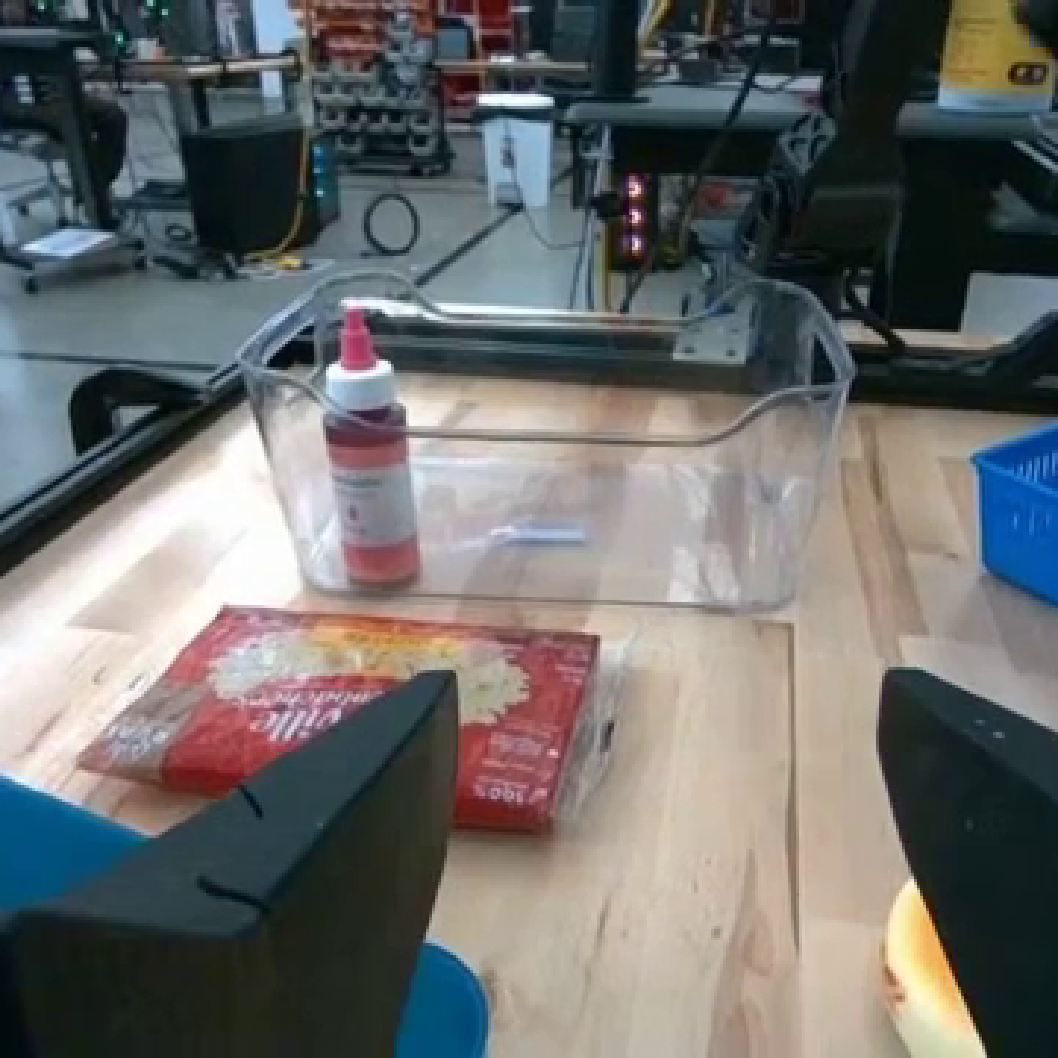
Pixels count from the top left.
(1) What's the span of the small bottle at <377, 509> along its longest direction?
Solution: 11.6 cm.
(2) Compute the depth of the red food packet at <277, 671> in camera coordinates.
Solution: It's 34.1 cm away.
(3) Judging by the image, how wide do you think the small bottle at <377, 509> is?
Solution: Something like 3.1 cm.
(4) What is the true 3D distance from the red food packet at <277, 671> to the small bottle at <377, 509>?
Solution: Straight line: 8.3 cm.
